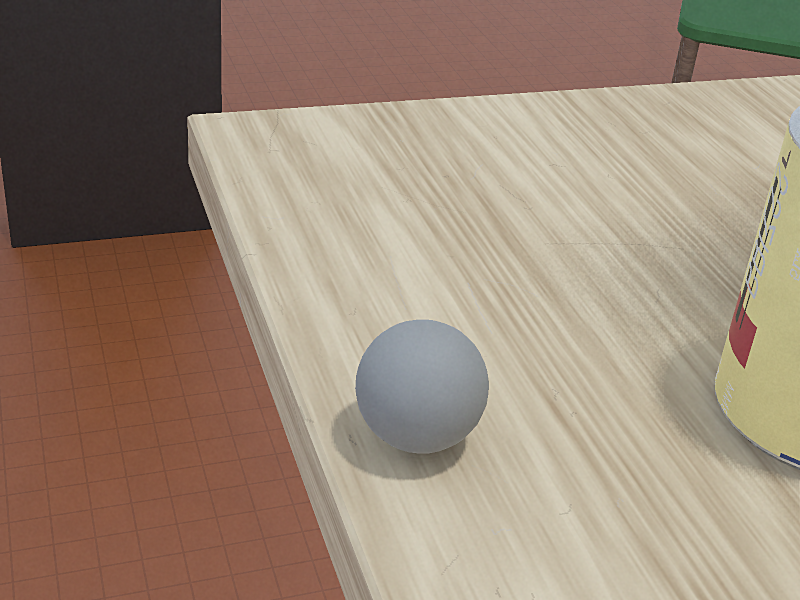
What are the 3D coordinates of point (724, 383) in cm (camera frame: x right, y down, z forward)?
(11.2, 2.9, 40.6)

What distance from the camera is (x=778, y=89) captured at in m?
0.659

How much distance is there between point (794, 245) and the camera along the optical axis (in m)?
0.359

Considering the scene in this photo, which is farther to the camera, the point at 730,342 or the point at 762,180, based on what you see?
the point at 762,180

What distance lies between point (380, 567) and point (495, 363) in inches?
4.30

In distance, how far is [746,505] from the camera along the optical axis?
0.376 metres

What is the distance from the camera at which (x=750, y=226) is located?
527mm

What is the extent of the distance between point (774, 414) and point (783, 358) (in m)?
0.021

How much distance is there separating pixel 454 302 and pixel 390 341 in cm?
9.5

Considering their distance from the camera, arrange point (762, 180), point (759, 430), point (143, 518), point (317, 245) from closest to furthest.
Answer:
point (759, 430)
point (317, 245)
point (762, 180)
point (143, 518)

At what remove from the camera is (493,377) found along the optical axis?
421 mm

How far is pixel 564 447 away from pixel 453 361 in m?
0.057

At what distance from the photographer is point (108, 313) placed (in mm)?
2006

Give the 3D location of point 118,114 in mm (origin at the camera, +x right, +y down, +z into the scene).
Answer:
(-492, -324, 2065)

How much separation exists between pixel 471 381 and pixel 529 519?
1.81 inches

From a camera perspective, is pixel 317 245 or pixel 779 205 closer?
pixel 779 205

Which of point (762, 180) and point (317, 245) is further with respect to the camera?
point (762, 180)

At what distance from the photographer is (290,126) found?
1.883 feet

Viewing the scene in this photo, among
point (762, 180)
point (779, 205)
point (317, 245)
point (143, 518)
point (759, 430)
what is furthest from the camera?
point (143, 518)

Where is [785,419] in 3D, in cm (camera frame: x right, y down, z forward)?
(12.5, 3.9, 38.2)

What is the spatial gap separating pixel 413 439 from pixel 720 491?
0.334ft

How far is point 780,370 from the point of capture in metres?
0.377

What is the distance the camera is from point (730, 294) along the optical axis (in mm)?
479
